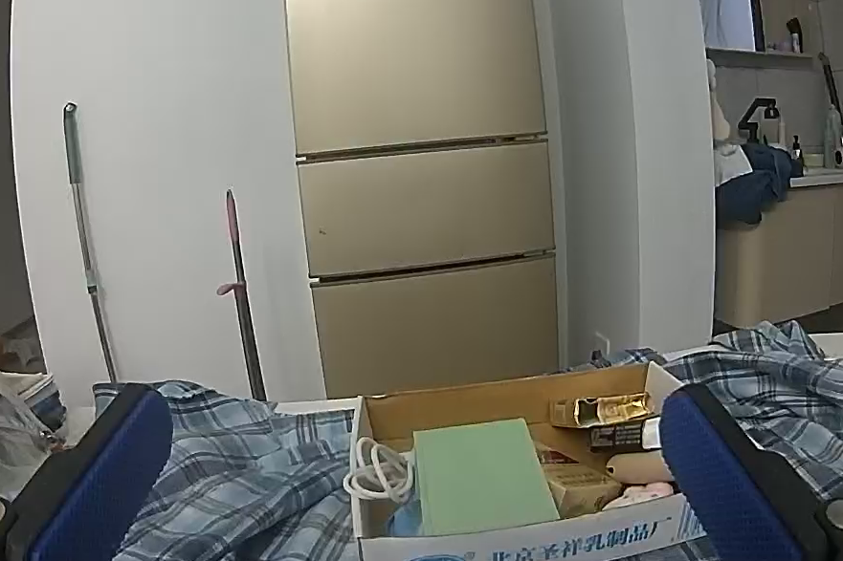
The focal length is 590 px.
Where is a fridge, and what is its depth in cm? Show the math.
Location: (410, 10)
Edges: (293, 102), (540, 81)
Size in pixels = sqrt((540 - 293)**2 + (102 - 81)**2) = 248 px
Physical size ~ 51.1 cm
Distance from the camera = focal length * physical size / size in pixels = 590 * 51.1 / 248 = 121.6 cm
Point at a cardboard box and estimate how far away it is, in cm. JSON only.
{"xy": [516, 552], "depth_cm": 26.0}
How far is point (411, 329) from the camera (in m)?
1.208
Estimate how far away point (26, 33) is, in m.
1.468
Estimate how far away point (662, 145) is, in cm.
134.3
